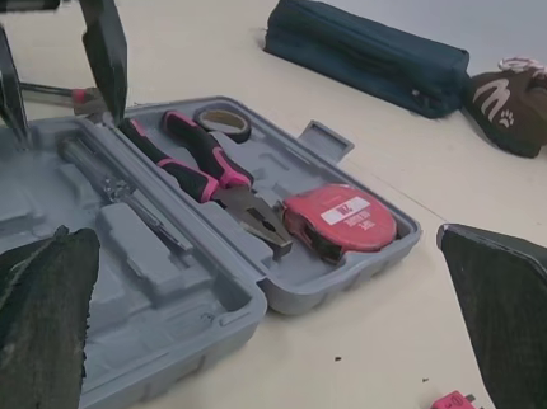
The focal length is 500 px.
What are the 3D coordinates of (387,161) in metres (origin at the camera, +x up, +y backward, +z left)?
(0.035, -0.419, -0.093)

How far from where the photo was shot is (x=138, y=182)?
0.278 meters

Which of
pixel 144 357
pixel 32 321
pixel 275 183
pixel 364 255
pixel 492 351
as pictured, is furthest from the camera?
pixel 275 183

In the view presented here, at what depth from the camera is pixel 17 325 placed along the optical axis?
0.196 feet

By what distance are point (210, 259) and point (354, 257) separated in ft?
0.259

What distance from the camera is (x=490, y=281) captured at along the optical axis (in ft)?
0.278

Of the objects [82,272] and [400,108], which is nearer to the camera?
[82,272]

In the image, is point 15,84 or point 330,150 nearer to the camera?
point 15,84

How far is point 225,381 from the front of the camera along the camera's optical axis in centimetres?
20.4

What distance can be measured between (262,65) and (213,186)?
0.300 meters

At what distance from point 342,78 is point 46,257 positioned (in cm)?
52.1

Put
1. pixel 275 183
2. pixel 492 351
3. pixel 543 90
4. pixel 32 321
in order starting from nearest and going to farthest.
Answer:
pixel 32 321 < pixel 492 351 < pixel 275 183 < pixel 543 90

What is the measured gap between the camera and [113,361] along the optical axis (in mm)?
191

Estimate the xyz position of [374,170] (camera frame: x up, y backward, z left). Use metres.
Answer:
(0.027, -0.399, -0.078)

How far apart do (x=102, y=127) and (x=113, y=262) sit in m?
0.122

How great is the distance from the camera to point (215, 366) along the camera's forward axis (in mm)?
208

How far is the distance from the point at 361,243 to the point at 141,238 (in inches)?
4.60

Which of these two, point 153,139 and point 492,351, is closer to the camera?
point 492,351

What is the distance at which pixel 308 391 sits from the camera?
211 mm

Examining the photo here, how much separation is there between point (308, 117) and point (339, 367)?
28.1 centimetres

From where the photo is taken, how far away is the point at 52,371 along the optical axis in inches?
2.81

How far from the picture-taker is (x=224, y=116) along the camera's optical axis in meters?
0.388

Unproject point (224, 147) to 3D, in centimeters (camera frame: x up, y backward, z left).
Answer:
(3.9, -34.1, 3.5)
